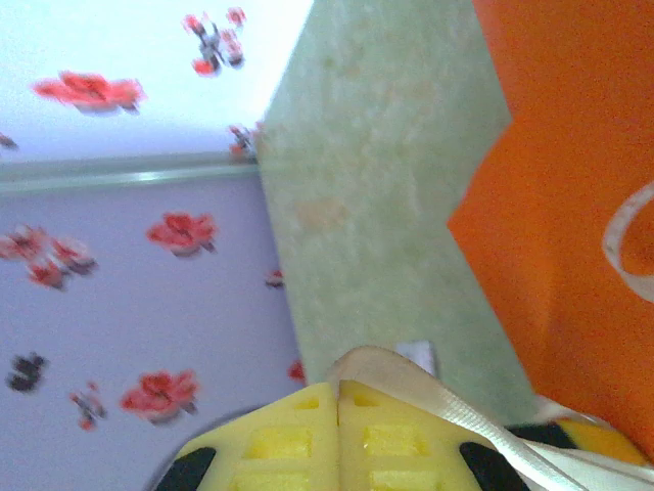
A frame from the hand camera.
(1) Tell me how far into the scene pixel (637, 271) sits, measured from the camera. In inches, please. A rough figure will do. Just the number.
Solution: 7
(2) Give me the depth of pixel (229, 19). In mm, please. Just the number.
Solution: 428
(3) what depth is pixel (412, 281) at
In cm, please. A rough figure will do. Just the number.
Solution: 34
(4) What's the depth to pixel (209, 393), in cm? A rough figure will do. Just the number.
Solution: 67
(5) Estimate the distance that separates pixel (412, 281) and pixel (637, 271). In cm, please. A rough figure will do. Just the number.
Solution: 18
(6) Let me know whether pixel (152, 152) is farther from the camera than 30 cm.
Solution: Yes.
